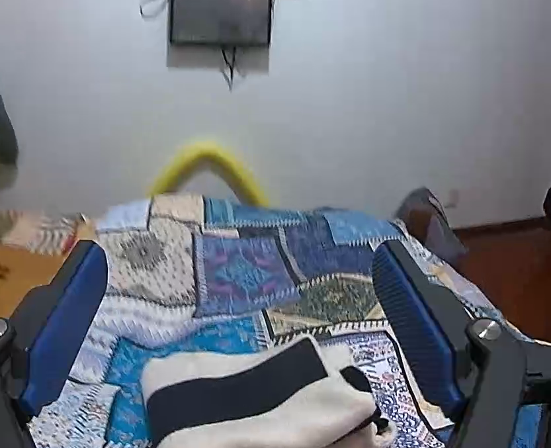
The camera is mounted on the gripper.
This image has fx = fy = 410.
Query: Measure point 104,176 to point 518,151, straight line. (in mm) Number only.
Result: 2186
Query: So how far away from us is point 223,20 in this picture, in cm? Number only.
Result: 139.6
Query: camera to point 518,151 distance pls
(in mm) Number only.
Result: 2027
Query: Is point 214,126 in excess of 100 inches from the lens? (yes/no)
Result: No.
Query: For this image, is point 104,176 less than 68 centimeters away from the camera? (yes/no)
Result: No.
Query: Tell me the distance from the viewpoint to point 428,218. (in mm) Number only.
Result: 1255
